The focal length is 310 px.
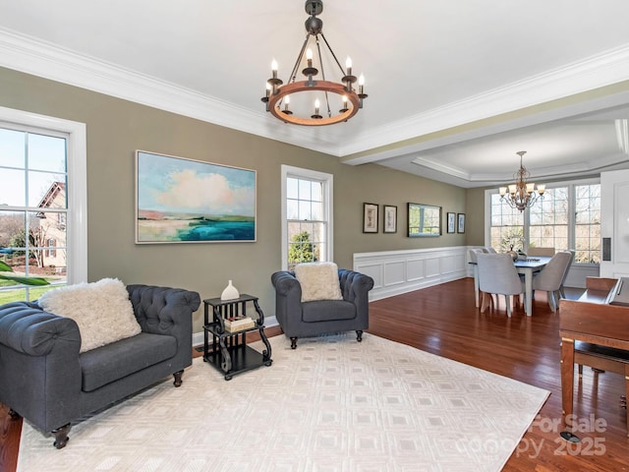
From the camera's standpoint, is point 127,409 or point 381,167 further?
point 381,167

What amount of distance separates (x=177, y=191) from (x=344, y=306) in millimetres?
2157

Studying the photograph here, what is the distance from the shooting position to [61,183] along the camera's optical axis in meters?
2.71

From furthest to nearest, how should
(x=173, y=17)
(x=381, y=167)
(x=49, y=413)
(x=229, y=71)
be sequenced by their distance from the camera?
(x=381, y=167), (x=229, y=71), (x=173, y=17), (x=49, y=413)

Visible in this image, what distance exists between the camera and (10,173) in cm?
249

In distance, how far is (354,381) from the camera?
102 inches

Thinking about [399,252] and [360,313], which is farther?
[399,252]

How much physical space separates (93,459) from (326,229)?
12.1 feet

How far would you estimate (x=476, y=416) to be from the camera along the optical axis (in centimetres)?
209

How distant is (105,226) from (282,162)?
2212 millimetres

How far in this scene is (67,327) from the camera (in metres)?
1.82

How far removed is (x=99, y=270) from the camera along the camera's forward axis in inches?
111

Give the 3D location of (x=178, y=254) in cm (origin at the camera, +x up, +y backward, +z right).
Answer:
(-19, -330, -144)

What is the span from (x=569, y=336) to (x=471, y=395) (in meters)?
0.81

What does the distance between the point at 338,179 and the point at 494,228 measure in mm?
5414

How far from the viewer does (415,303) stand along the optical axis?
5473 mm

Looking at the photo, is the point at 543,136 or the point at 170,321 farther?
the point at 543,136

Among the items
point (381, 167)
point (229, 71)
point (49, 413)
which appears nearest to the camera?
point (49, 413)

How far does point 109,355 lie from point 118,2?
2272 millimetres

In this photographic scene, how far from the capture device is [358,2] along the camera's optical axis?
1.98m

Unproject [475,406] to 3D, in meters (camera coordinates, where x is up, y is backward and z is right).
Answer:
(-1.20, -2.21, 1.13)

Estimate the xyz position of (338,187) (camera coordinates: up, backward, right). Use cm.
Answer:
(78, -502, 39)

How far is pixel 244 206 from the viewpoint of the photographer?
3.79m
